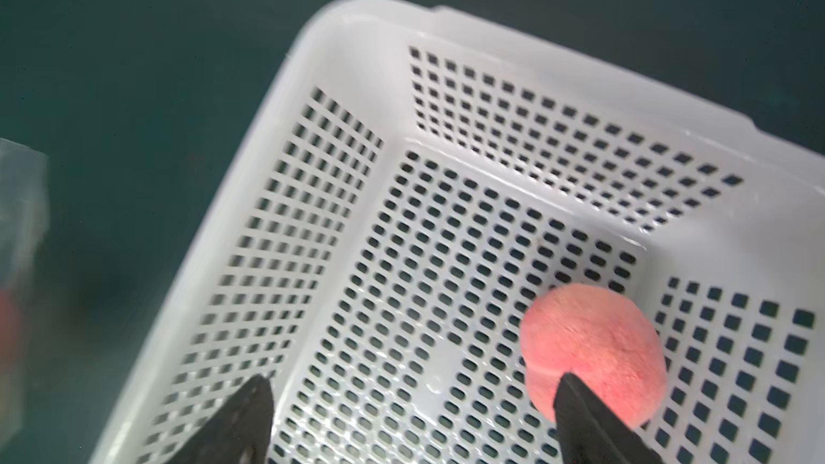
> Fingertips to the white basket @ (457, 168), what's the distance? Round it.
19 cm
